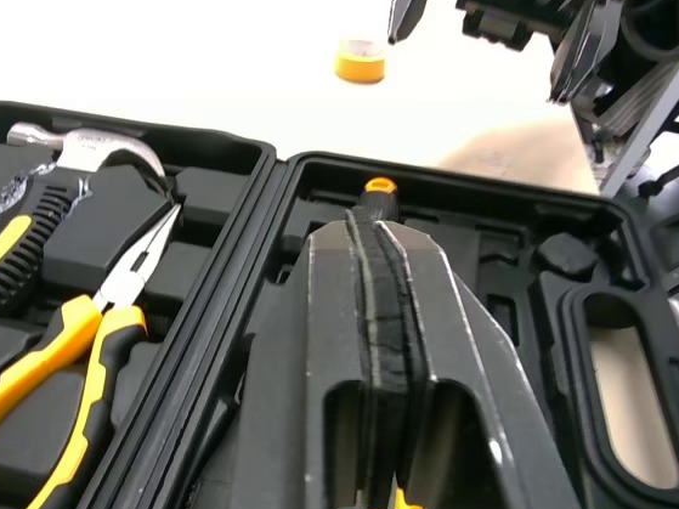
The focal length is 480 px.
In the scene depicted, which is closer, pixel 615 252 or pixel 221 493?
pixel 221 493

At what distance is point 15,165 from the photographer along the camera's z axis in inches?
9.79

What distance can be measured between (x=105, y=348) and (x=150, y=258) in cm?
5.0

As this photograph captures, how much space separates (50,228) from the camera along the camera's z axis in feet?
0.723

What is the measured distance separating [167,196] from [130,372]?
10.5cm

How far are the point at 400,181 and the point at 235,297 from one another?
0.120 m

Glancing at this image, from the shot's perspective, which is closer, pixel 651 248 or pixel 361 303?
pixel 361 303

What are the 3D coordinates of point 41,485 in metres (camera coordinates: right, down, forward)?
(-0.094, 0.073, 0.147)

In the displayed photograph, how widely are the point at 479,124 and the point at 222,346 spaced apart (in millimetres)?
310

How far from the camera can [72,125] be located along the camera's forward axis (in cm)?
27.8

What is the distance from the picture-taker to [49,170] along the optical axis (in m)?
0.247

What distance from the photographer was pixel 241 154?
27.5 cm

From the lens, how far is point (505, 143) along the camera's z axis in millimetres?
380

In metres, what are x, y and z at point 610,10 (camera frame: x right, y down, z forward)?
(0.140, -0.126, 0.244)

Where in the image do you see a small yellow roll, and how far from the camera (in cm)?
(360,63), 43.4 cm

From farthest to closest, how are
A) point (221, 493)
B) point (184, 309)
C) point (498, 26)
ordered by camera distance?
point (498, 26) → point (184, 309) → point (221, 493)

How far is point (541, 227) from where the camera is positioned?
265 mm

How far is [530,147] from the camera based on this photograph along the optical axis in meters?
0.377
